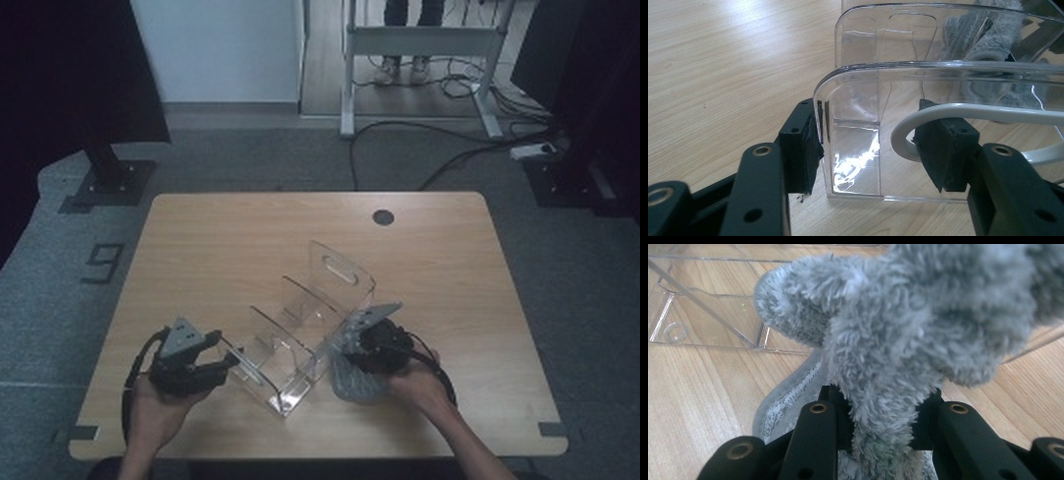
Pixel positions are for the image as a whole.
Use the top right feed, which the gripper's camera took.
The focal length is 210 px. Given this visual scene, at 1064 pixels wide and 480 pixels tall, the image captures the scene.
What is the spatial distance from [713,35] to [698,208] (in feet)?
1.021

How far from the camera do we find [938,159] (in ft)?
0.284

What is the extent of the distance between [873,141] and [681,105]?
209 mm

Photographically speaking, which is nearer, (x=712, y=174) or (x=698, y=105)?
(x=712, y=174)

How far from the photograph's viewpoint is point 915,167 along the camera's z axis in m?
0.201

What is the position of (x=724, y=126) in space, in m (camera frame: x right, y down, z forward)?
(-0.134, 0.008, 0.215)

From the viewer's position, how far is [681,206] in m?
0.056

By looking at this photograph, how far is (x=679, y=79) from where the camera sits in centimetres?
24.8

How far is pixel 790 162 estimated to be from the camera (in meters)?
0.080

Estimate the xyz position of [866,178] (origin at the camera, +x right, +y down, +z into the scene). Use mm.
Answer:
(9, 55, 193)

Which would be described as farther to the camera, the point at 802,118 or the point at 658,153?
the point at 658,153

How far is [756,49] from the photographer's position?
0.284 metres

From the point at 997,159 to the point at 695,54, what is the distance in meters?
0.339

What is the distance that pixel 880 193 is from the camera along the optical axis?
186mm

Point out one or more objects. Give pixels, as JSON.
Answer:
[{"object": "white cable", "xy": [962, 114]}]

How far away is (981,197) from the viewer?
0.070m

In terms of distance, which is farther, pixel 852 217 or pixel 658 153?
pixel 658 153

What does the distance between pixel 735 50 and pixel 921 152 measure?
28.1cm
